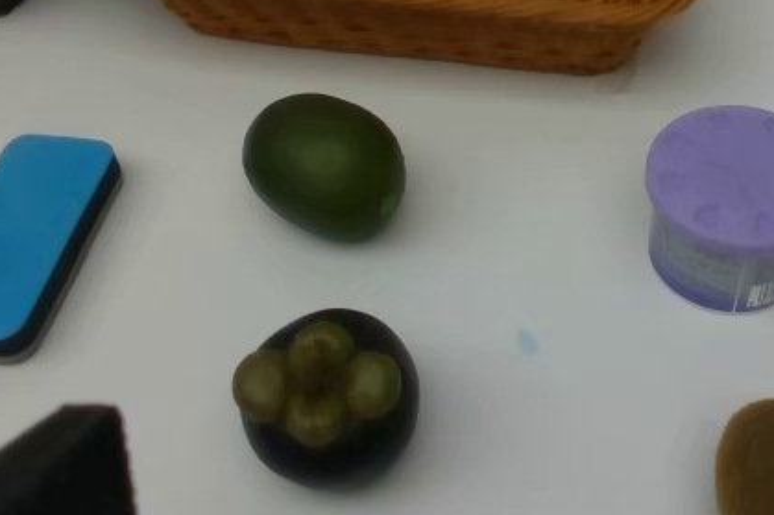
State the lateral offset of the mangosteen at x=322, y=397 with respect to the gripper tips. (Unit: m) Roughly 0.064 metres left.
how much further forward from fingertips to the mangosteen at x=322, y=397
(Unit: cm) I'd say 22.0 centimetres.
